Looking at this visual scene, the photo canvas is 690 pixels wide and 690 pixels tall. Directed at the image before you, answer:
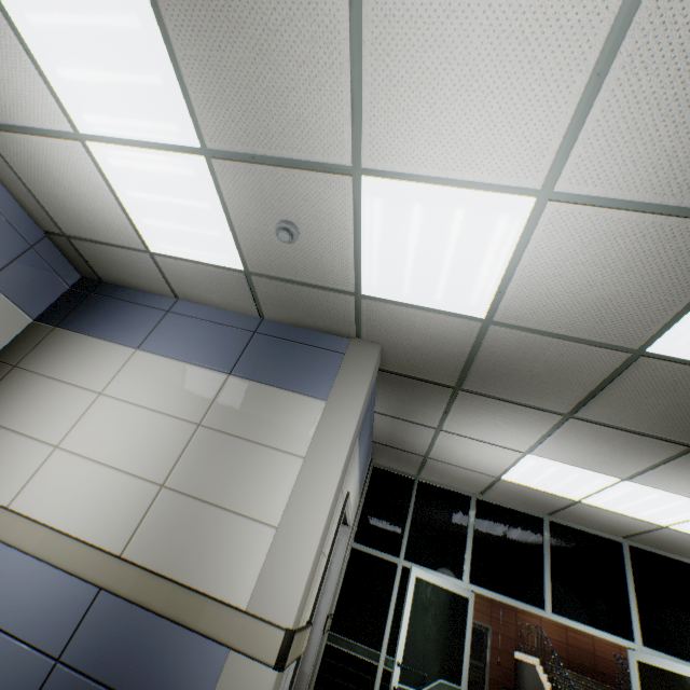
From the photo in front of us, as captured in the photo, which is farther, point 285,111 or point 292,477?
point 292,477

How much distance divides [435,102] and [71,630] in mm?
3515

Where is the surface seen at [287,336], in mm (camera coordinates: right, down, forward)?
(-555, -78, 3320)

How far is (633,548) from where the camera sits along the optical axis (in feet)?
16.5

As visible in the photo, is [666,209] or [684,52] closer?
[684,52]

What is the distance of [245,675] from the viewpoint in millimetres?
1892

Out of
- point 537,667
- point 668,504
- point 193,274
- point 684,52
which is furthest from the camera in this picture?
point 537,667

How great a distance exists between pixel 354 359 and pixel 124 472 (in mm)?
1998

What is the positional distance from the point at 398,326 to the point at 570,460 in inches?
104

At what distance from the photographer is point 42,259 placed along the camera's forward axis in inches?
139

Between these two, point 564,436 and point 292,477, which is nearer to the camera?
point 292,477

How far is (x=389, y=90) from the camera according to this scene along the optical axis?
5.31 feet

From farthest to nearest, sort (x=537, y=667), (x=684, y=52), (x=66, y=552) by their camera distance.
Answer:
(x=537, y=667) > (x=66, y=552) > (x=684, y=52)

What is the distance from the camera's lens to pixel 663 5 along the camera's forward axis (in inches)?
46.5

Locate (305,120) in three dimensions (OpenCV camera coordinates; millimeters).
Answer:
(-210, -1199, 1841)

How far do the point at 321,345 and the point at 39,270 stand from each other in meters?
3.01

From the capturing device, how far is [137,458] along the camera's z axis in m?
2.66

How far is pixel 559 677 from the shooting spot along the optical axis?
11.7 m

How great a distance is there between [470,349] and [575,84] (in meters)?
1.85

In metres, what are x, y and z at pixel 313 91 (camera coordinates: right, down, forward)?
(-0.16, -1.27, 1.72)

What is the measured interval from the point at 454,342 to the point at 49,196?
146 inches

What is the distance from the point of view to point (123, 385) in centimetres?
306

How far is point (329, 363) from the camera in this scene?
3119 mm
